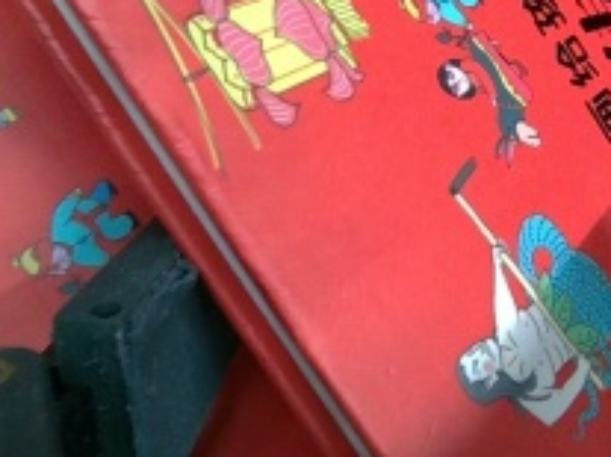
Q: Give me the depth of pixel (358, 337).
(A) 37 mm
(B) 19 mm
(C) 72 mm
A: C
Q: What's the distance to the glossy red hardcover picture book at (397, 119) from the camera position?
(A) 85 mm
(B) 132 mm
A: A
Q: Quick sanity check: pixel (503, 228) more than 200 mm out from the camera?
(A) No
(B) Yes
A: A
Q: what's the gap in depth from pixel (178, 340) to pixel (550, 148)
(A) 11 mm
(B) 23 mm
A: B
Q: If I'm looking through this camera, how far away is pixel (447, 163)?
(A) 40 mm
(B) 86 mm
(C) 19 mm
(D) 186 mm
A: B
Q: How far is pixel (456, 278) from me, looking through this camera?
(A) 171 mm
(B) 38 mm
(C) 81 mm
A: C
